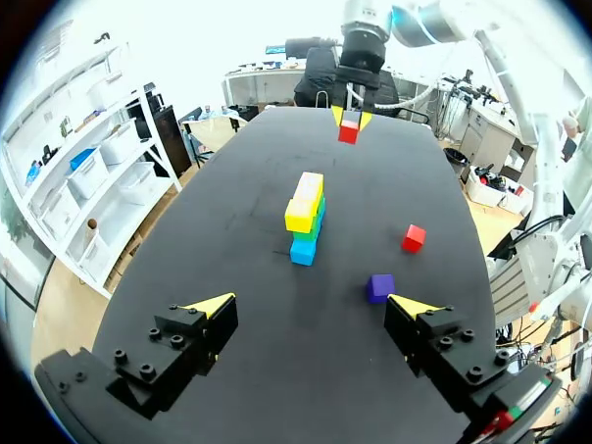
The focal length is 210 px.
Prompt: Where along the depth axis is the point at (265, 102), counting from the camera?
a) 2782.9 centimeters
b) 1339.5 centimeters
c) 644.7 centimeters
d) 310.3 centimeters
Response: d

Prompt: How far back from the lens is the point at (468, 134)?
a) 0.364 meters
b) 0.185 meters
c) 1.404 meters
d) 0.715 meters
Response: c

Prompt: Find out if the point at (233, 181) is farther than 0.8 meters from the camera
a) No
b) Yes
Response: a

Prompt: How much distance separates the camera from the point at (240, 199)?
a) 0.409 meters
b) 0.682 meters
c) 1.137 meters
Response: a

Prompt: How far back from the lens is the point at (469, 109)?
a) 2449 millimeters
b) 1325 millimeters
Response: b

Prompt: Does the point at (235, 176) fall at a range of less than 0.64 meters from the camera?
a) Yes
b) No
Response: a

